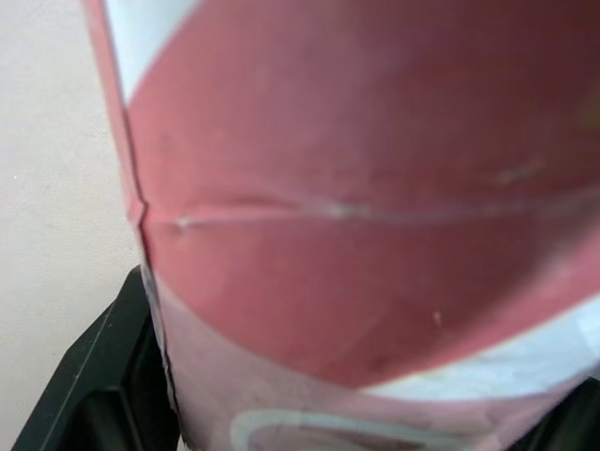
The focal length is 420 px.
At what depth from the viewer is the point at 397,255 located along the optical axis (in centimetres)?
4.9

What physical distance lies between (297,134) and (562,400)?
0.055 metres

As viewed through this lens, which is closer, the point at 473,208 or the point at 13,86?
the point at 473,208

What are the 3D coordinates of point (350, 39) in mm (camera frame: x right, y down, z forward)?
(5, -20, 45)

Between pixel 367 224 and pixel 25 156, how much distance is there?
13.2cm

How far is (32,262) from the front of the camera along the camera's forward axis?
0.402 feet

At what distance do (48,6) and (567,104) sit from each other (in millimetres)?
179

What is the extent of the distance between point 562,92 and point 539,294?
23 mm

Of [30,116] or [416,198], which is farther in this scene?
[30,116]

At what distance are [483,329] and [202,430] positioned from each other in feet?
0.151

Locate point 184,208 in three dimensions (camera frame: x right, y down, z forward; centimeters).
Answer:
(-1.7, -0.3, 6.1)

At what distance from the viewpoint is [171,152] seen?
65 millimetres

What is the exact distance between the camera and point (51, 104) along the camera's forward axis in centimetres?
14.1

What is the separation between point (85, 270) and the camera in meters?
0.123

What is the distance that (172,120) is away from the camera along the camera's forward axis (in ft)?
0.207

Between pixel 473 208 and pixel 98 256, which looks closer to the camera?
pixel 473 208

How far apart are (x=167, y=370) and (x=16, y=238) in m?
0.088

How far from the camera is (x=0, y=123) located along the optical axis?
0.137 metres

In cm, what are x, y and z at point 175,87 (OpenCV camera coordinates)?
(-1.8, -2.0, 6.1)

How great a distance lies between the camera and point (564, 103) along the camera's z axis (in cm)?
4.6

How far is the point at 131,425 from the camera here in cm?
6.1
